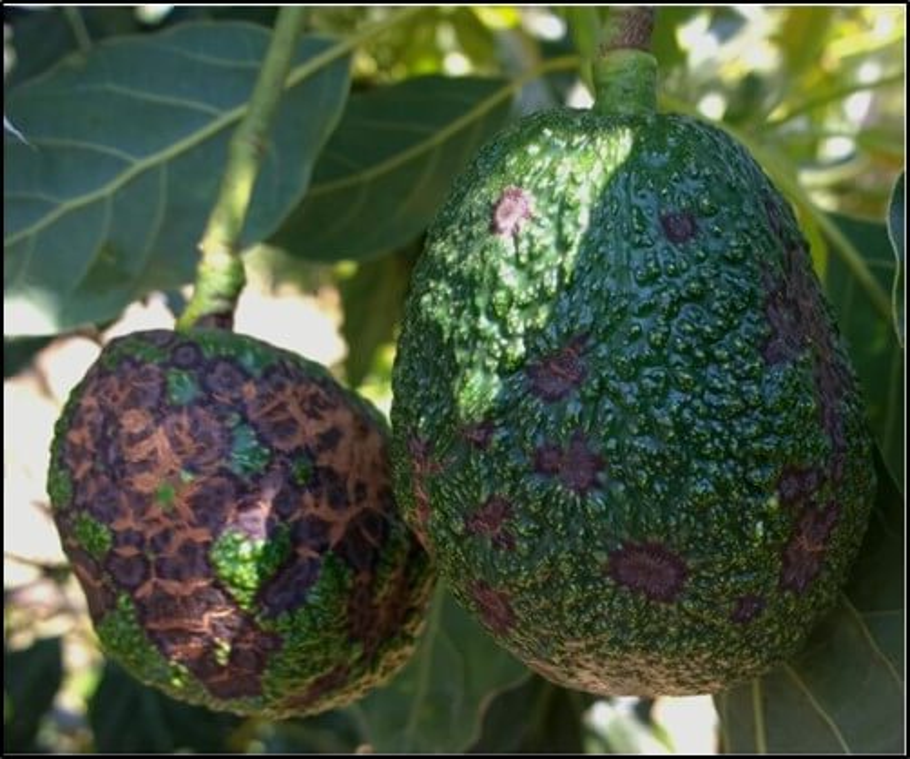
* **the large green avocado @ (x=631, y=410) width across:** 7.4 centimetres
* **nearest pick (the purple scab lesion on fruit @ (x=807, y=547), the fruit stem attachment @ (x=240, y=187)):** the purple scab lesion on fruit
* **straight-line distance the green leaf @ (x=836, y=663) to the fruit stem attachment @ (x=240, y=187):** 14.3 centimetres
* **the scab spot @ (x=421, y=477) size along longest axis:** 1.8 centimetres
